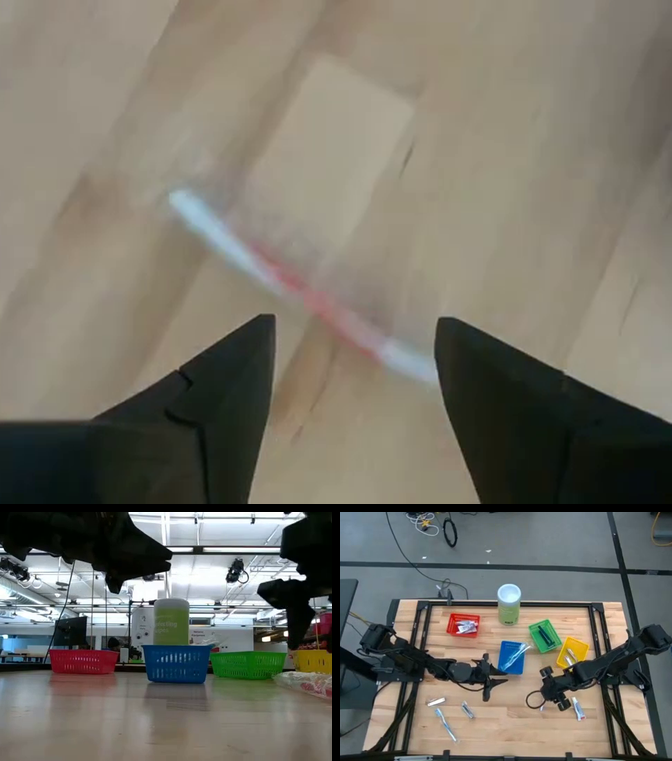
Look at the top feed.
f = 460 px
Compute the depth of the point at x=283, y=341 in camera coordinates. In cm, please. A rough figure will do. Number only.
15
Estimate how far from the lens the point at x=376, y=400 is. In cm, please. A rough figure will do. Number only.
16
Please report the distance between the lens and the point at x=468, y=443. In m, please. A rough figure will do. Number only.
0.09
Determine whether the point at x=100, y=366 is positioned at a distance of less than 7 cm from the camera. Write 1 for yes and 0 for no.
0
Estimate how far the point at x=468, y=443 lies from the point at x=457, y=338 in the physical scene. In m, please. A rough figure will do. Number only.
0.02
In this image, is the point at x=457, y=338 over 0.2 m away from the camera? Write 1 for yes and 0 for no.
0
